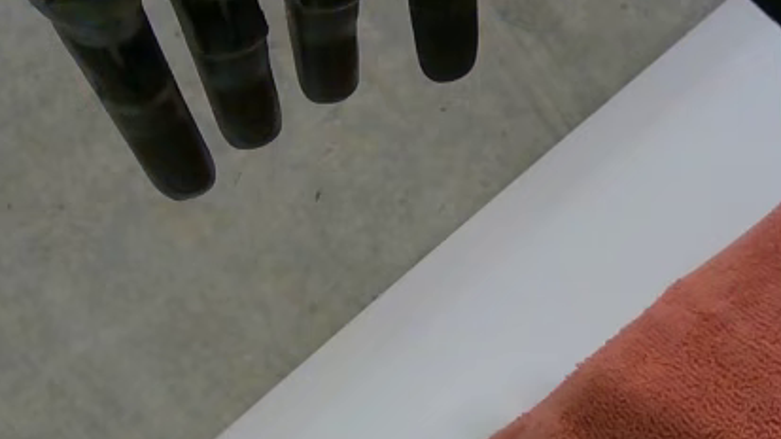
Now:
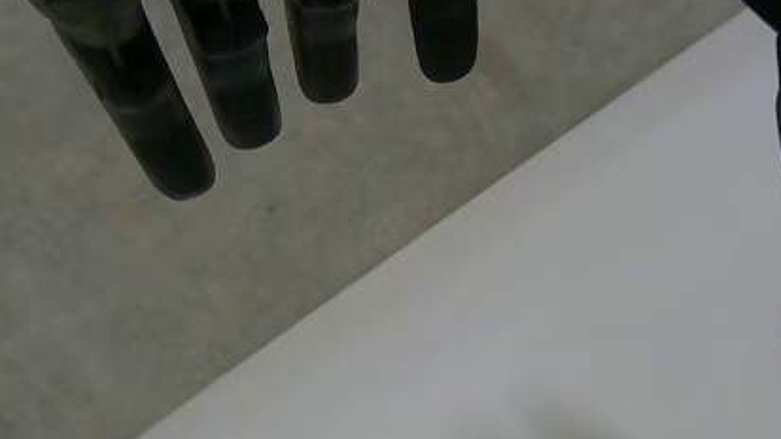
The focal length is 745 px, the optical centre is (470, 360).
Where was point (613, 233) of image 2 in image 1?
[727, 153]
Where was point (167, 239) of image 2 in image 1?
[211, 237]
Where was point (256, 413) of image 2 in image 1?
[333, 405]
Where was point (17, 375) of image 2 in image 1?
[63, 399]
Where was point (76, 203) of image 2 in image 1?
[113, 205]
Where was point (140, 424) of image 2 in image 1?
out of view
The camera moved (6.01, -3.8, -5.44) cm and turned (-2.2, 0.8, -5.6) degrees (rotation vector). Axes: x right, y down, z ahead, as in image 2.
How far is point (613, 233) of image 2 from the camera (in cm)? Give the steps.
Same point in image 1: (727, 153)
Lens distortion: small
Corrected for the turn = (727, 153) rotated by (2.2, -0.8, 5.6) degrees = (739, 149)
Parallax in x = 739 - 613 = 126 px
Pixels from centre = 739 - 470 = 269 px
Depth = (focal length * move right - pixels from centre * move ahead) / parallax = (745 * 6.01 - 269 * (-5.44)) / 126 = (4477.45 - (-1463.36)) / 126 = 5940.81 / 126 = 47.1 cm
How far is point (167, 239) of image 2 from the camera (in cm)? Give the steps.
Same point in image 1: (211, 237)
Lens distortion: small
Corrected for the turn = (211, 237) rotated by (2.2, -0.8, 5.6) degrees = (212, 181)
Parallax in y = 181 - 239 = -58 px
Pixels from centre = 181 - 360 = -179 px
Depth = (focal length * move down - pixels from centre * move ahead) / parallax = (745 * (-3.8) - (-179) * (-5.44)) / (-58) = (-2831 - 973.76) / (-58) = -3804.76 / (-58) = 65.6 cm
